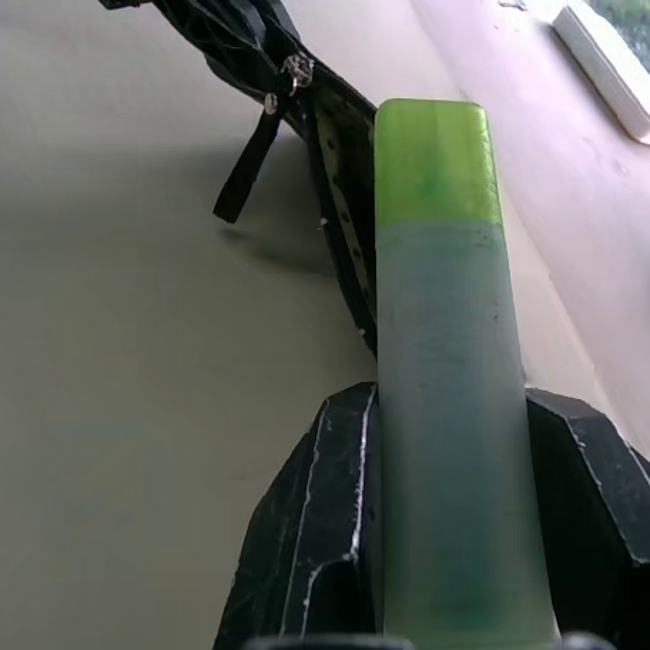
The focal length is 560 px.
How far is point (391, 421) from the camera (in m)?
0.087
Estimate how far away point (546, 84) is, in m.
0.529
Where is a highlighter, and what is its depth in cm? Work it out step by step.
Location: (441, 358)
Edge pixels: (380, 394), (524, 389)
Apparent size = √((524 - 380)² + (394 - 389)²) = 144 px
True size ≈ 2.3 cm
Distance from the camera = focal length · true size / apparent size = 560 · 2.3 / 144 = 8.9 cm
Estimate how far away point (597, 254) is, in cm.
38.8
